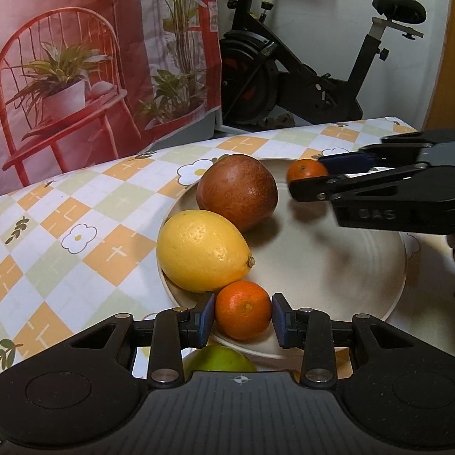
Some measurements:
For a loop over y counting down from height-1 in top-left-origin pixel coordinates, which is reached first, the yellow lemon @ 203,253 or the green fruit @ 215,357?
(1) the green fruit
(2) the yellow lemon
1
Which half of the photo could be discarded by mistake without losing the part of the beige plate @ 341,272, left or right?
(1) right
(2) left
2
